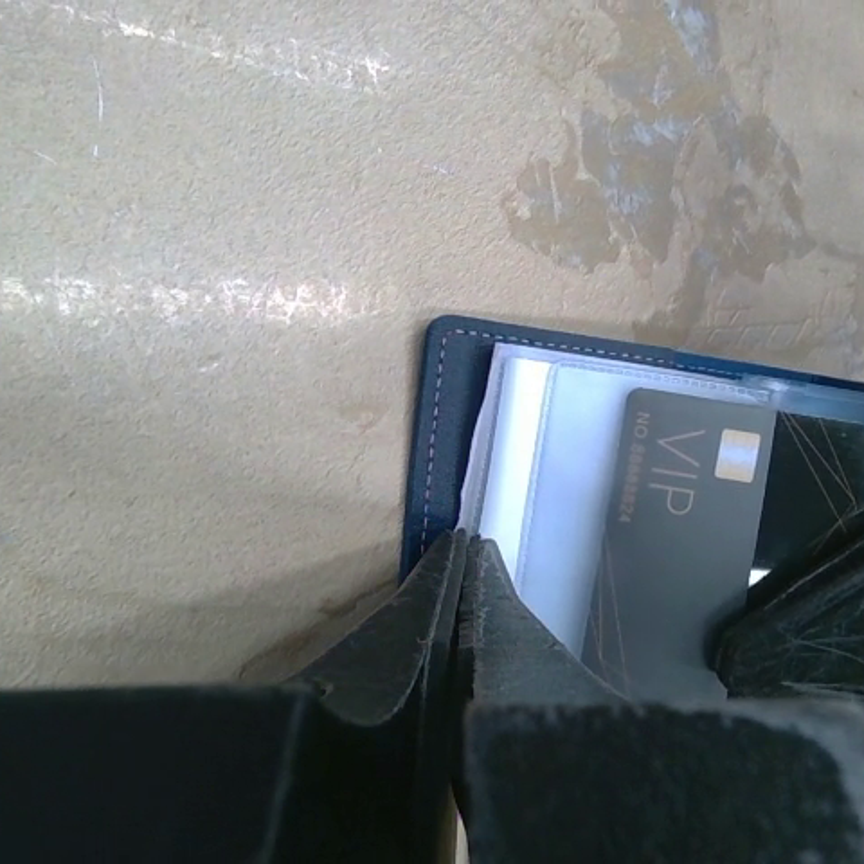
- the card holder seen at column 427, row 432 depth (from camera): 6 inches
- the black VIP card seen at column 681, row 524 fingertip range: 2 inches
